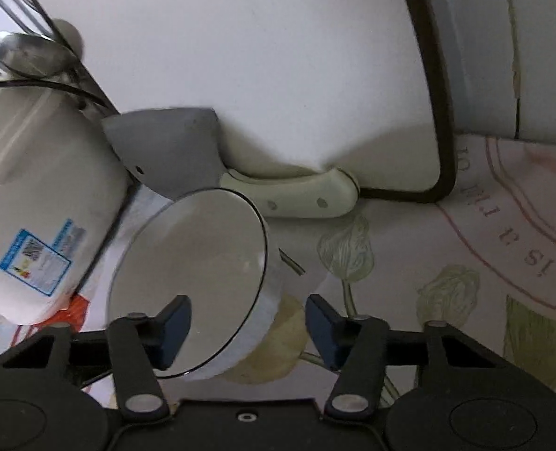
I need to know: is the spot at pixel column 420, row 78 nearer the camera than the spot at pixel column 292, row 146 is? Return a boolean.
true
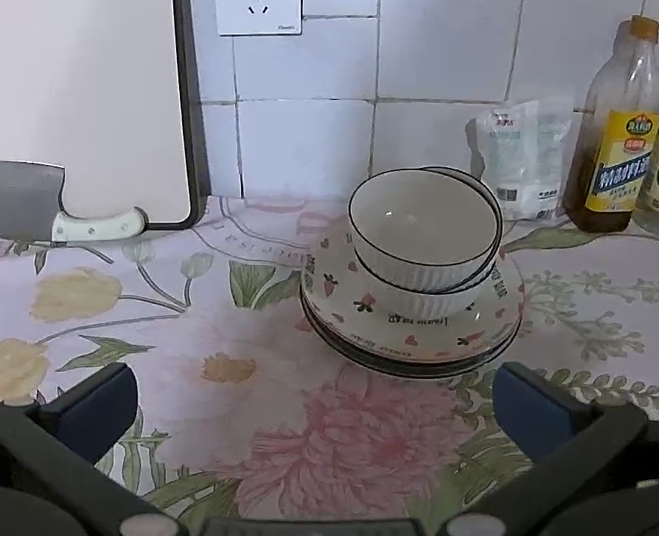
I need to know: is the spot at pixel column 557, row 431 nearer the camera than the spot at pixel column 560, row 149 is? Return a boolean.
true
